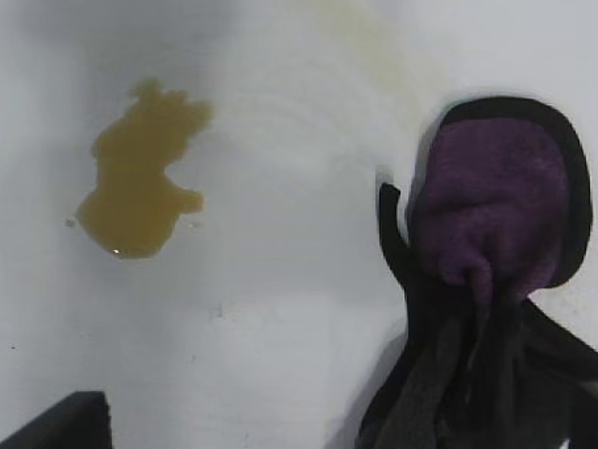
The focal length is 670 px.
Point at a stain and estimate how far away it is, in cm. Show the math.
Pixel: (131, 213)
Opposite edges: (127, 257), (169, 91)
Size in pixels = sqrt((169 - 127)^2 + (257 - 91)^2) = 171 px
Real size: about 7.4 cm
Depth = focal length * real size / size in pixels = 670 * 7.4 / 171 = 29.0 cm
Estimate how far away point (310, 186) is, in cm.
27.6
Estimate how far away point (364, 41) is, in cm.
27.0
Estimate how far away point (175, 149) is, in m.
0.289
